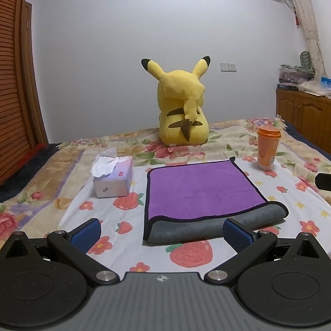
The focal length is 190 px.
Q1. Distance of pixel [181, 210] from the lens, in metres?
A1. approximately 0.426m

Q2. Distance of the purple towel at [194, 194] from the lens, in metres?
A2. approximately 0.484m

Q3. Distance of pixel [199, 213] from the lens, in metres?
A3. approximately 0.409m

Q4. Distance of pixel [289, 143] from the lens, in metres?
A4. approximately 0.840m

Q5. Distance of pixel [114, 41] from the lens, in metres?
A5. approximately 1.491m

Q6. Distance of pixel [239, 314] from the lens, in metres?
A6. approximately 0.038m

